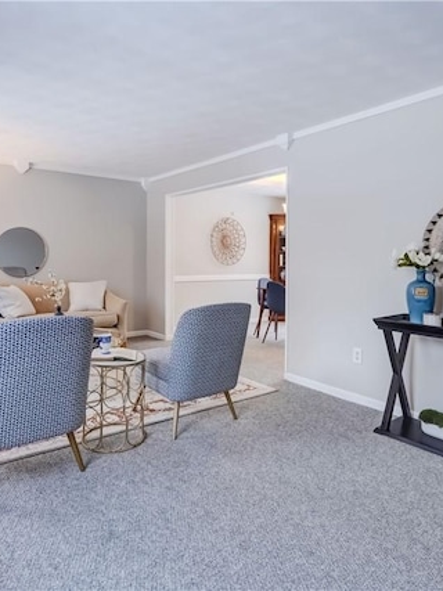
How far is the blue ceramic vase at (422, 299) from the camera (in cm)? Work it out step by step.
Endpoints: (420, 268), (420, 323)
Real span ≈ 35.2 cm
Apparent span = 323 - 268 = 55 px
Focal length ≈ 450 px
Distance from the camera = focal length * real span / apparent span = 450 * 35.2 / 55 = 288.0 cm
